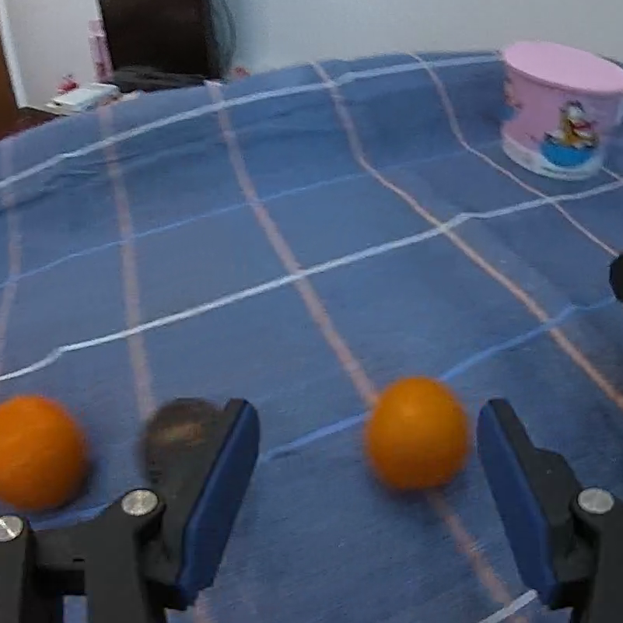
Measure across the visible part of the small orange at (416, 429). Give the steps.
Real size: about 3.8 cm
Edge pixels: (414, 377), (419, 491)
Size in the image = sqrt((419 - 414)^2 + (491 - 377)^2) = 114 px
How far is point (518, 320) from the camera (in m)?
0.211
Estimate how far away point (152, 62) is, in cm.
152.7
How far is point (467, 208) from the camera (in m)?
0.292
